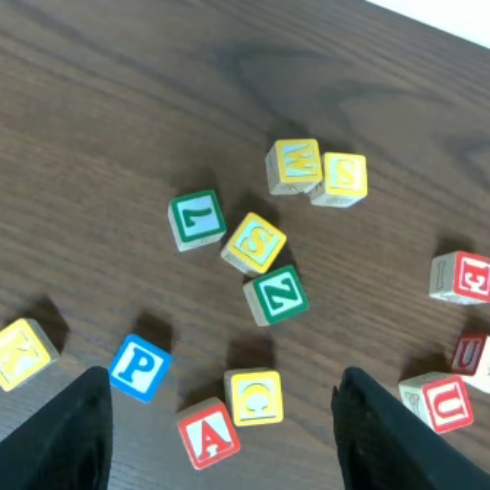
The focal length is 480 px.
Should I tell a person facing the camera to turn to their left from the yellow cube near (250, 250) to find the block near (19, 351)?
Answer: no
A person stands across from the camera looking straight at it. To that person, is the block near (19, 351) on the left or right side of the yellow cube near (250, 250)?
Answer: right
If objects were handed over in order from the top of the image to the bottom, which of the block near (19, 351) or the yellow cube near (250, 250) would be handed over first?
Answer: the yellow cube
